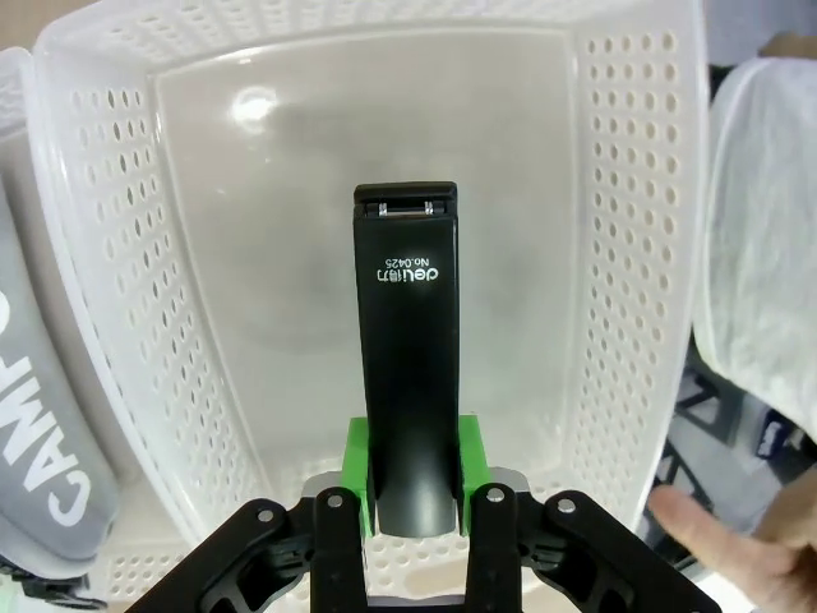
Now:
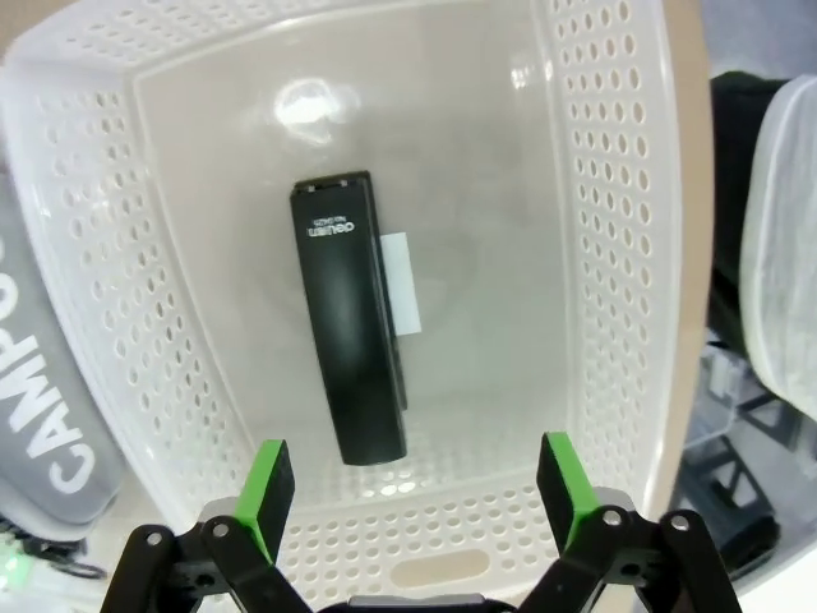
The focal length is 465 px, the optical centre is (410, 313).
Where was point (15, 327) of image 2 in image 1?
[8, 349]
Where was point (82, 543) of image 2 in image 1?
[84, 578]
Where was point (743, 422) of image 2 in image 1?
[681, 418]
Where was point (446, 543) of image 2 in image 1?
[451, 550]
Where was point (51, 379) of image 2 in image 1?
[46, 404]
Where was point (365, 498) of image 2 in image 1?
hidden
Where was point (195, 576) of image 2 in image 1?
on the gripper
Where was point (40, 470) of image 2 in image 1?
[38, 503]
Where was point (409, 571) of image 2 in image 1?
[422, 578]
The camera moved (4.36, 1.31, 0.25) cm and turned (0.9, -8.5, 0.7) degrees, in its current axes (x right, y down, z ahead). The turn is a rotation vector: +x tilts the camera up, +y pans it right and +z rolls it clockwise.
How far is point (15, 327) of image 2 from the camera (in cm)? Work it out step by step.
Match in image 1: (8, 349)
Lens distortion: too large to triangulate
Estimated depth ≈ 17.2 cm
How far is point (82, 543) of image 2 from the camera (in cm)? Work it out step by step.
Match in image 1: (84, 578)
Lens distortion: too large to triangulate
Estimated depth ≈ 19.0 cm
